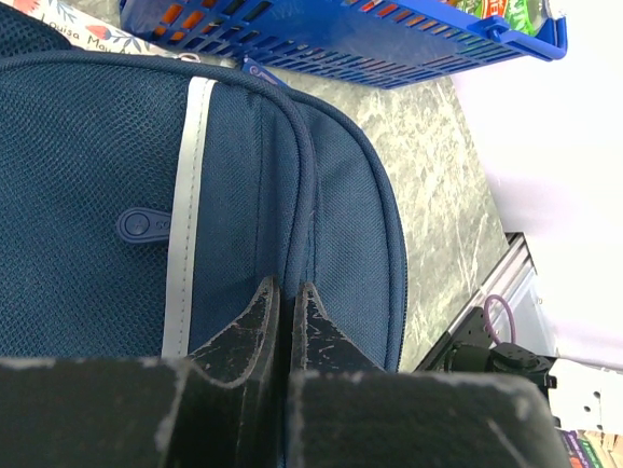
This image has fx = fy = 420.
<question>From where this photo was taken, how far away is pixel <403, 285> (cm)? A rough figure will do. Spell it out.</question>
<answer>Seventeen centimetres.</answer>
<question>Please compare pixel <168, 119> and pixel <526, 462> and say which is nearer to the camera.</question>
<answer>Pixel <526, 462>.</answer>
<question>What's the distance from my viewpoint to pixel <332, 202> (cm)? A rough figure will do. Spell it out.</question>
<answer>Sixteen centimetres.</answer>
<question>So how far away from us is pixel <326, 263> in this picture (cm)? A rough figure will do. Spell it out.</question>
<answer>Fifteen centimetres.</answer>
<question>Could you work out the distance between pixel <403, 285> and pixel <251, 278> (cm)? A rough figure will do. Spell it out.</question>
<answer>Six centimetres.</answer>
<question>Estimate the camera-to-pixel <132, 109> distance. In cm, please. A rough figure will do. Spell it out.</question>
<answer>Sixteen centimetres.</answer>
